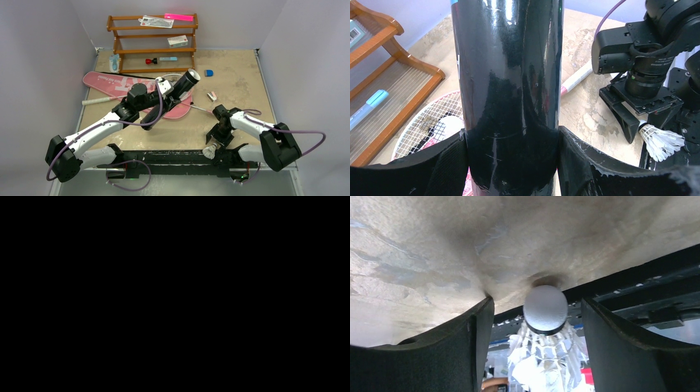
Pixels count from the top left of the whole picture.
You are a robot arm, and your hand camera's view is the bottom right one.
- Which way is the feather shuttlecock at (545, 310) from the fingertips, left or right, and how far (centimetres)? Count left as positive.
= -0.5
